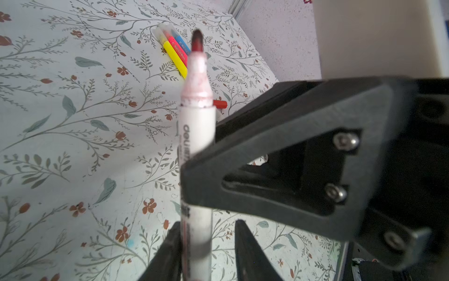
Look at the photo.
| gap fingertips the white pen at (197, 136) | 6 cm. |
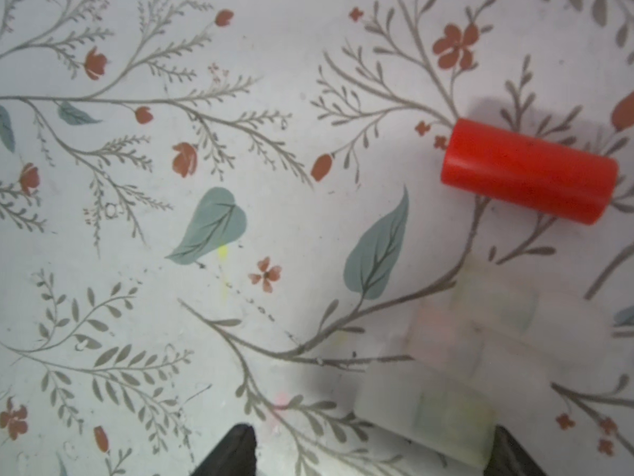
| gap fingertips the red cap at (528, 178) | 8 cm. |
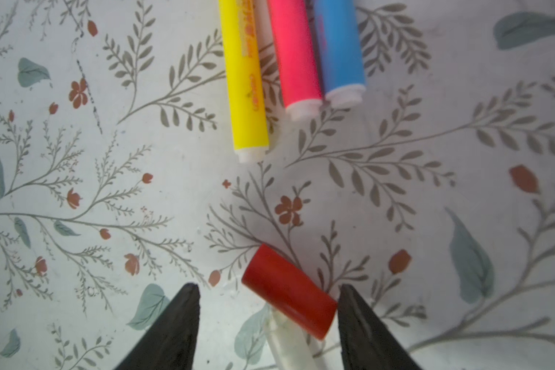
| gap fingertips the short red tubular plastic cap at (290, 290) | 1 cm. |
